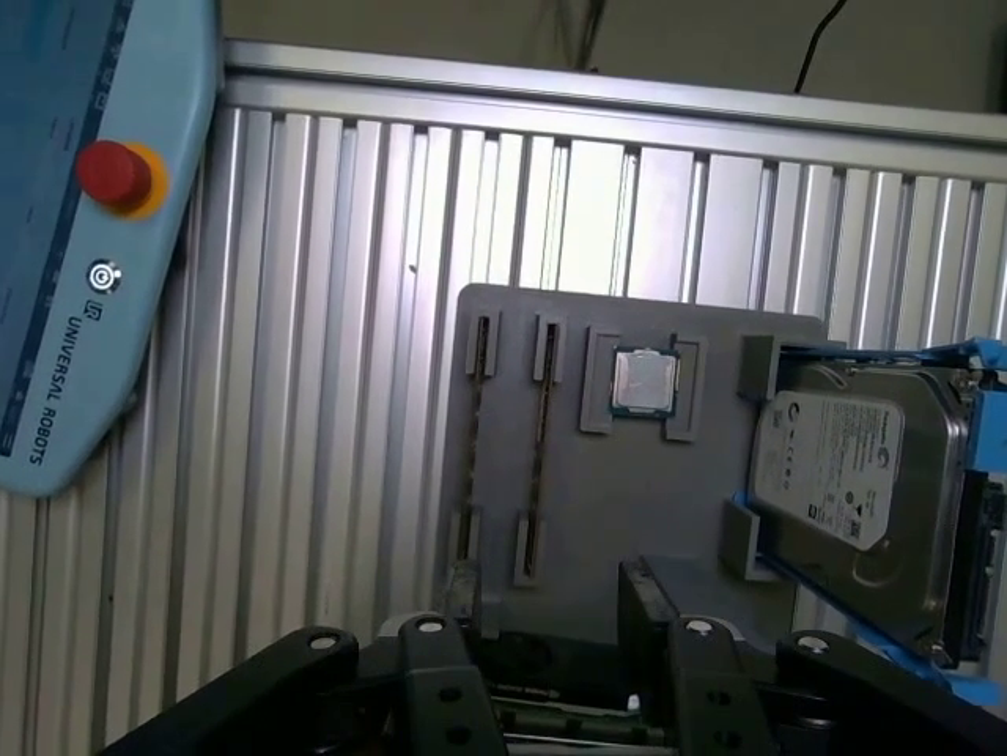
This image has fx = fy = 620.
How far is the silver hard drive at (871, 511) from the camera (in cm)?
24.0
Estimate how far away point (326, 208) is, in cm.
34.7
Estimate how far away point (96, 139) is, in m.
0.307
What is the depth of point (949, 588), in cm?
20.4
